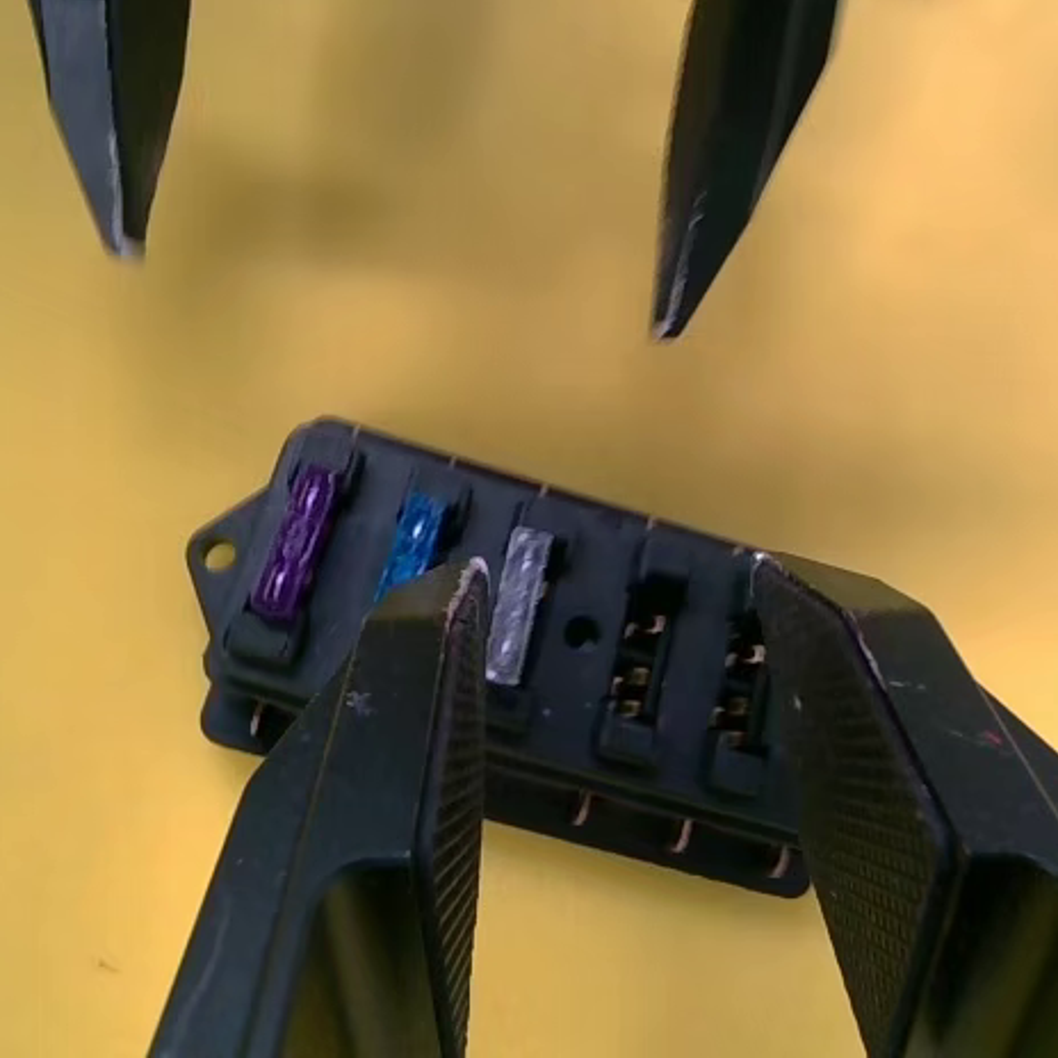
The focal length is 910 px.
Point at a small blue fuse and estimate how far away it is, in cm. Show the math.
Pixel: (525, 566)
Opposite edges: (499, 682), (534, 529)
Apparent size = √((534 − 499)² + (682 − 529)²) = 157 px
Physical size ≈ 2.3 cm
Depth = focal length × physical size / apparent size = 910 × 2.3 / 157 = 13.3 cm
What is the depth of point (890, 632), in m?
0.074
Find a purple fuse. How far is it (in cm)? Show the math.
Pixel: (286, 578)
Opposite edges: (269, 616), (326, 470)
Apparent size = √((326 − 269)² + (616 − 470)²) = 157 px
Physical size ≈ 2.2 cm
Depth = focal length × physical size / apparent size = 910 × 2.2 / 157 = 12.8 cm
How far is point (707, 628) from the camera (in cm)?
13.4
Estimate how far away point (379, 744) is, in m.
0.066
